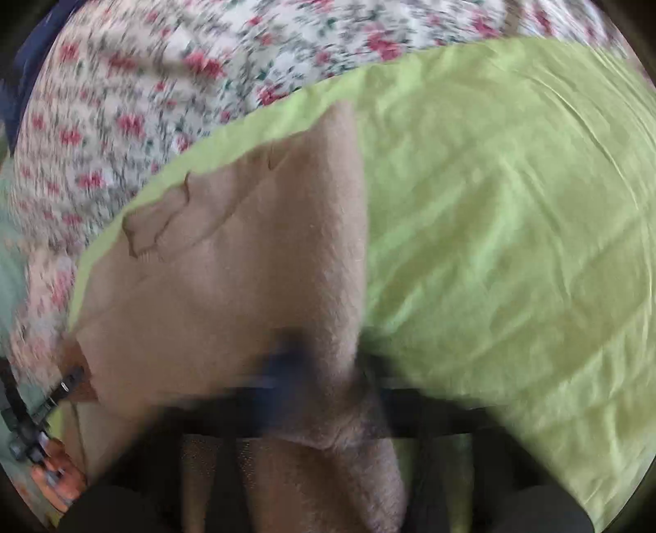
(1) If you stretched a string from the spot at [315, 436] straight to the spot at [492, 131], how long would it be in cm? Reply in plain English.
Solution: About 19.3cm, straight-line.
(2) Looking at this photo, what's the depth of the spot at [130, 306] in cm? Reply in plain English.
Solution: Its depth is about 21.0cm.
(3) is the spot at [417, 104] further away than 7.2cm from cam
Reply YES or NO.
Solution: YES
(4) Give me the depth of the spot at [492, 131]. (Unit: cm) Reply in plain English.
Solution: Somewhere near 11.3cm.
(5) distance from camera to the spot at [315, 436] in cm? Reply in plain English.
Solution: 9.3cm, roughly.
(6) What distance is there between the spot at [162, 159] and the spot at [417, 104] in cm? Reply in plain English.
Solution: I'd say 33.8cm.
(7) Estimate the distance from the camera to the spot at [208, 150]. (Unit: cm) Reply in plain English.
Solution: I'd estimate 25.0cm.
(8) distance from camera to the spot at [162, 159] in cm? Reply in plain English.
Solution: It's roughly 28.6cm from the lens.
